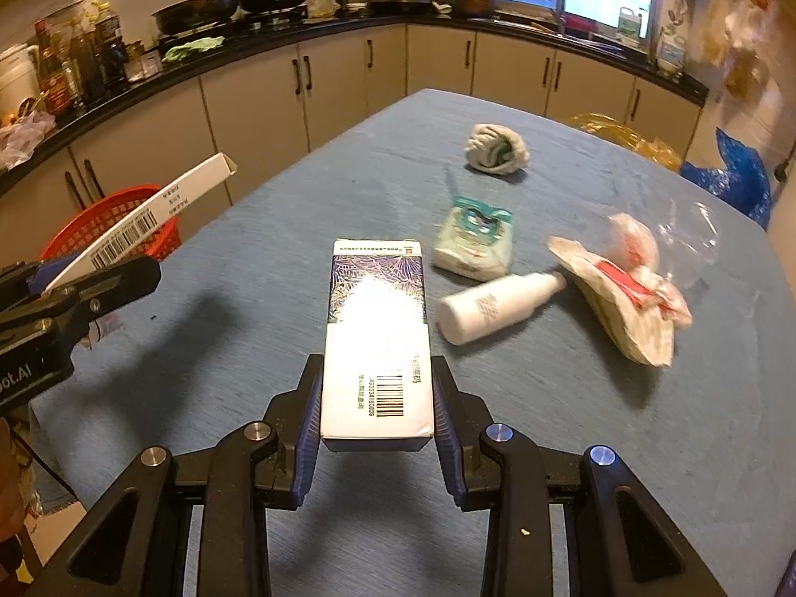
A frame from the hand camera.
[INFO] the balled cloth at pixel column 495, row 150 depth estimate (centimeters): 33.2
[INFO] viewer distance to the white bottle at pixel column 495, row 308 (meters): 0.198
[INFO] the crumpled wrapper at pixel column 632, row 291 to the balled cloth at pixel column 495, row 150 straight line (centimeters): 20.6
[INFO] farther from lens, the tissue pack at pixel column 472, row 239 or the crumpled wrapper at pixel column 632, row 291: tissue pack
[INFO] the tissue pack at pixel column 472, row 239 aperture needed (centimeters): 5.6
